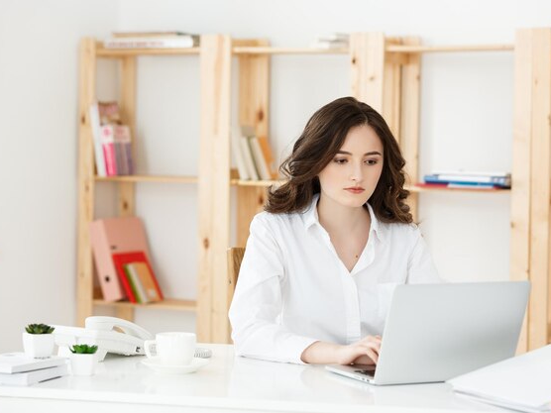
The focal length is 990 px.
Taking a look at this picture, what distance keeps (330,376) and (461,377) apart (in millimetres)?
301

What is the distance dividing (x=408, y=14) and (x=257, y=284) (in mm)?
2280

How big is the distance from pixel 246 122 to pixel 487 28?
115 centimetres

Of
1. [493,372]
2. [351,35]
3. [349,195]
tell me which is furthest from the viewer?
[351,35]

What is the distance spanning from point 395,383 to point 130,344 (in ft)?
2.06

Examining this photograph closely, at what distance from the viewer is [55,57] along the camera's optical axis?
4399mm

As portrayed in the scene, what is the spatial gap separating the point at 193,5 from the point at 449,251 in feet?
5.48

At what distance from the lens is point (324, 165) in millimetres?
2505

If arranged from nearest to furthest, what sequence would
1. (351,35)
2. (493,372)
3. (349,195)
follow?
(493,372)
(349,195)
(351,35)

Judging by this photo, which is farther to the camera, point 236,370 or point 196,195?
point 196,195

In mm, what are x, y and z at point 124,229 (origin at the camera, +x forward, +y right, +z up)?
(4660, -708, -107)

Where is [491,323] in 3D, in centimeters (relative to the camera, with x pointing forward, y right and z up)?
(198, 43, -23)

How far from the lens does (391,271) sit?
8.55 feet

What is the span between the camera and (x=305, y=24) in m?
4.52

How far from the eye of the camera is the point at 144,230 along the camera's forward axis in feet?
15.8

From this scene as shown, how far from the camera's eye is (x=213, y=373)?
202cm

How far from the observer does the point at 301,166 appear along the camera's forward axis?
254cm

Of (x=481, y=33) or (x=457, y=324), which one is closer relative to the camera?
(x=457, y=324)

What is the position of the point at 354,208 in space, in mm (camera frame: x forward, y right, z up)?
(2622, 208, -5)

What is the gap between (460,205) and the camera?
4.29 m

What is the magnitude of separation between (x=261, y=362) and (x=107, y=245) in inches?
97.3

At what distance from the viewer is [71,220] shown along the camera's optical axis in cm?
455
